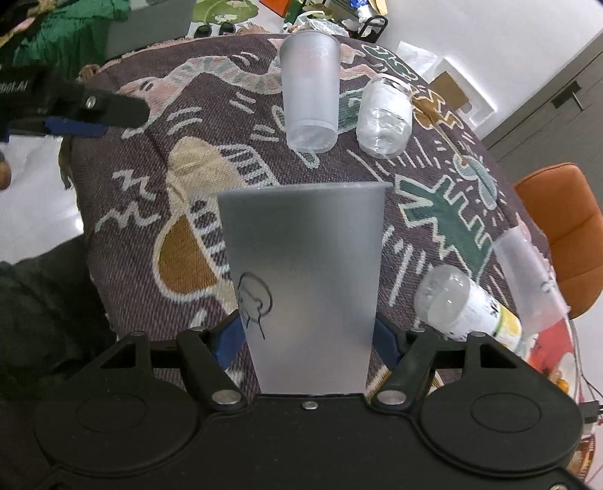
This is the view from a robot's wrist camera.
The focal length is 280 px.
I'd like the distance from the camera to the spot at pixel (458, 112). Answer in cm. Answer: Roughly 140 centimetres.
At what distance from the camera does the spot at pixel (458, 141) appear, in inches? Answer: Roughly 17 inches.
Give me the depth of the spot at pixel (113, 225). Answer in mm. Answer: Roughly 195 millimetres.
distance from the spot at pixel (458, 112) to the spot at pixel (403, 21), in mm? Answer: Roughly 720 millimetres.
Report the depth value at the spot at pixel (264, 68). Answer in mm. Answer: Roughly 330 millimetres.
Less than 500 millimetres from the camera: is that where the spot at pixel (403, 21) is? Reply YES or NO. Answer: NO.
